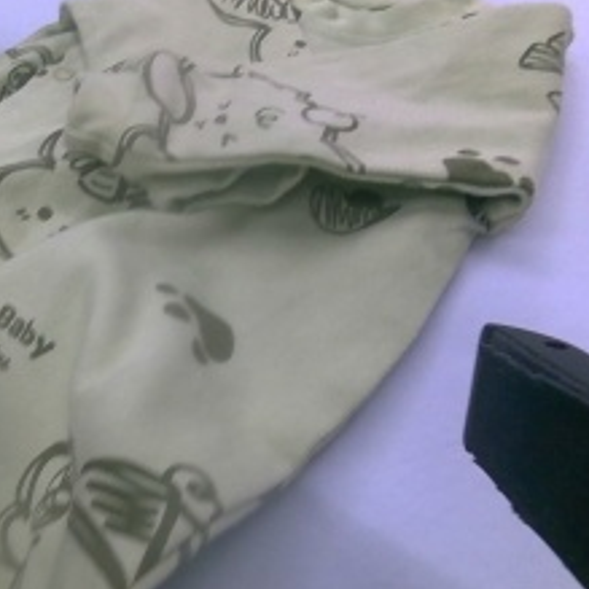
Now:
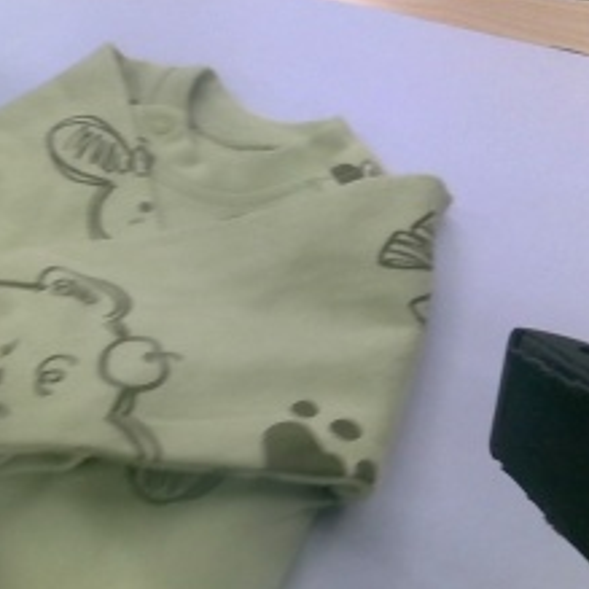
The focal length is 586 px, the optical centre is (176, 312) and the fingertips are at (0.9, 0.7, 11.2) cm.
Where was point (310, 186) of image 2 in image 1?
[446, 26]
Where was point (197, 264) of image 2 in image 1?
[358, 74]
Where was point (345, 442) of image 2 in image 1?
[509, 166]
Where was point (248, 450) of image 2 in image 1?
[434, 166]
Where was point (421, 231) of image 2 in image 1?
[555, 44]
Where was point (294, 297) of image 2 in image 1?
[445, 93]
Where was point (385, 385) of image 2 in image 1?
[534, 142]
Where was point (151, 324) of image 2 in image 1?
[332, 103]
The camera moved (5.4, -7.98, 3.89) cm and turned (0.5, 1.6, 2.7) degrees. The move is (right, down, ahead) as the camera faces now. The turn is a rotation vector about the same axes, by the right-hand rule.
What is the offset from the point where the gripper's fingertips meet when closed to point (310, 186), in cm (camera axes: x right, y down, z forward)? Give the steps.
Match in image 1: (446, 26)
Lens distortion: small
Corrected for the turn = (446, 26) rotated by (-0.5, -1.6, -2.7) degrees = (412, 24)
Disparity in y = 24 - 186 = -162 px
Pixels from centre = 24 - 312 = -288 px
Depth = (focal length × move down - pixels from centre × move ahead) / disparity = (586 × (-7.98) - (-288) × 3.89) / (-162) = (-4676.28 - (-1120.32)) / (-162) = -3555.96 / (-162) = 22.0 cm
Right of the camera = (x - centre x) × depth / focal length = (310 - 176) × 22.0 / 586 = 5.0 cm
Down from the camera = (y - centre y) × depth / focal length = (186 - 312) × 22.0 / 586 = -4.7 cm
From the fingertips = (right, down, depth) - fingertips = (5.0, -4.7, 22.0) - (0.9, 0.7, 11.2) = (4.1, -5.4, 10.8) cm
Between the fingers? no
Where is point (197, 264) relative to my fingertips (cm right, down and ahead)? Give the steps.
Match in image 1: (358, 74)
Lens distortion: small
Corrected for the turn = (358, 74) rotated by (-0.5, -1.6, -2.7) degrees = (328, 74)
Disparity in y = 74 - 264 = -190 px
Pixels from centre = 74 - 312 = -238 px
Depth = (focal length × move down - pixels from centre × move ahead) / disparity = (586 × (-7.98) - (-238) × 3.89) / (-190) = (-4676.28 - (-925.82)) / (-190) = -3750.46 / (-190) = 19.7 cm
Right of the camera = (x - centre x) × depth / focal length = (197 - 176) × 19.7 / 586 = 0.7 cm
Down from the camera = (y - centre y) × depth / focal length = (264 - 312) × 19.7 / 586 = -1.6 cm
From the fingertips = (right, down, depth) - fingertips = (0.7, -1.6, 19.7) - (0.9, 0.7, 11.2) = (-0.2, -2.3, 8.5) cm
Between the fingers? no
